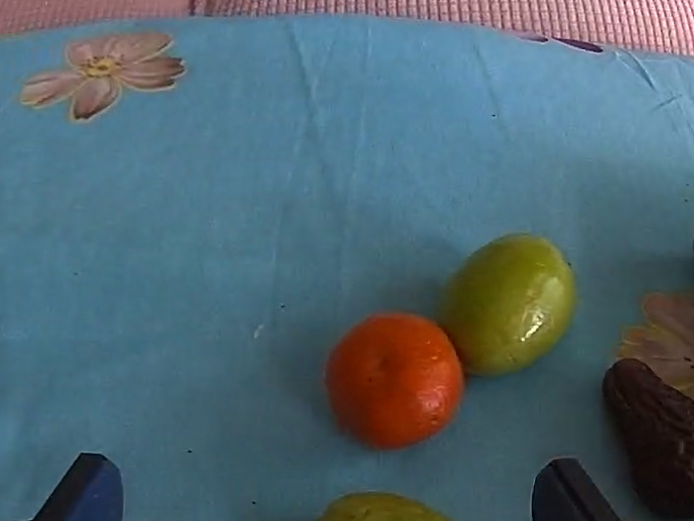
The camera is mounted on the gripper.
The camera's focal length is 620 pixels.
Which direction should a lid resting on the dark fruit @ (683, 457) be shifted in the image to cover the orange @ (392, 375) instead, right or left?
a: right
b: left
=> b: left
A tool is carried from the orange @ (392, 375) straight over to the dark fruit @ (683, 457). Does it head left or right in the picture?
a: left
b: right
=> b: right
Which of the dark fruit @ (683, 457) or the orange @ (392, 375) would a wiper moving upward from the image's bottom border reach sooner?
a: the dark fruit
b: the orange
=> a: the dark fruit
